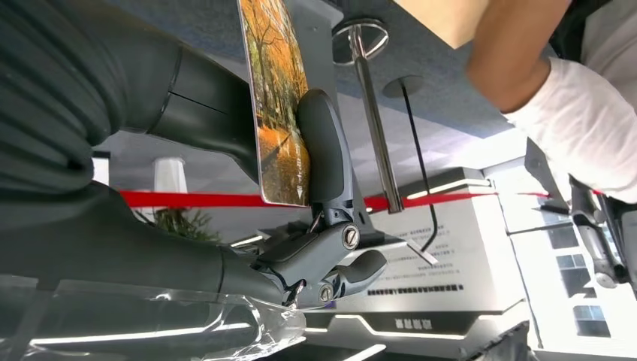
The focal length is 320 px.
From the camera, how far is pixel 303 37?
1343 mm

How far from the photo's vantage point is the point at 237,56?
1.66m

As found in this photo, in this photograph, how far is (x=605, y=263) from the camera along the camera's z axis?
1.55 meters

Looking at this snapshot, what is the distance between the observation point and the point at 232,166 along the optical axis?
3506 millimetres
